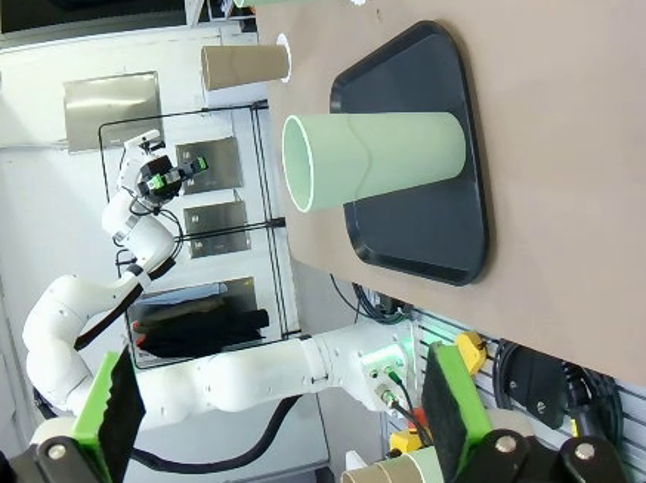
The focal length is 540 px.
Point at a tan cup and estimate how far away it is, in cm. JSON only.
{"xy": [229, 67], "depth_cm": 95.1}
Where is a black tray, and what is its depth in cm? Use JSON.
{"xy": [426, 232], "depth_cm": 57.9}
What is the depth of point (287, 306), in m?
4.20
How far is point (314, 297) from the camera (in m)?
3.87
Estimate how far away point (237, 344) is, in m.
3.99
